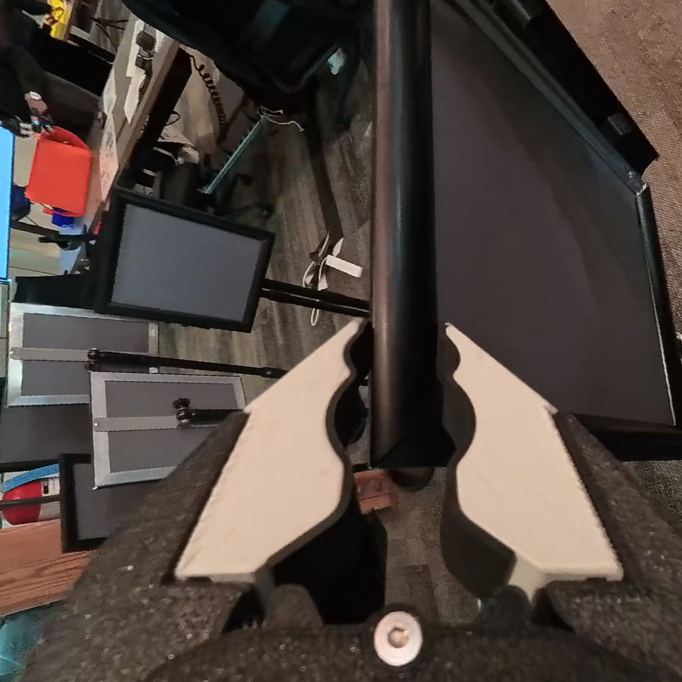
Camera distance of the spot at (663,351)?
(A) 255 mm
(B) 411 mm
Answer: (A)
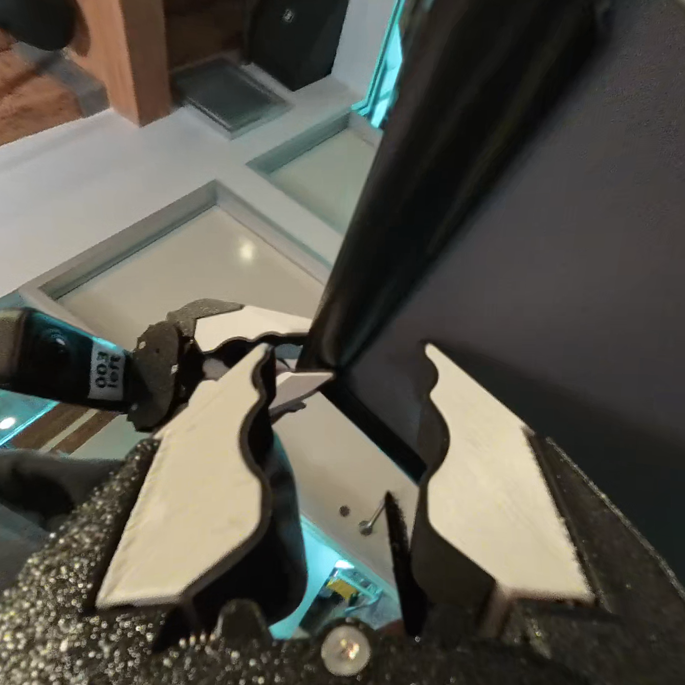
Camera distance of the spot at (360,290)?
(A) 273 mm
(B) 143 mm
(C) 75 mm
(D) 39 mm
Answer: (B)
